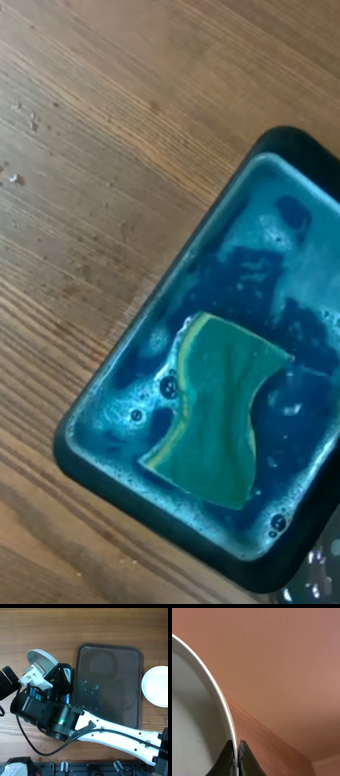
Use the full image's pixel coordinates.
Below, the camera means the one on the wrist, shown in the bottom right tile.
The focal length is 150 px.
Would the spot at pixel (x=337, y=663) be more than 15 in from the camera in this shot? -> yes
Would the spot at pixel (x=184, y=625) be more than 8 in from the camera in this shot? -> yes
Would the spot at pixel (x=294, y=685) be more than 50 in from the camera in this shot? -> no
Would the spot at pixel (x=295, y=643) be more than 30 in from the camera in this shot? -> no
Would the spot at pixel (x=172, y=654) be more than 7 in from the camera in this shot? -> no
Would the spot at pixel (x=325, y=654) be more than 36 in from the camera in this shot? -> no
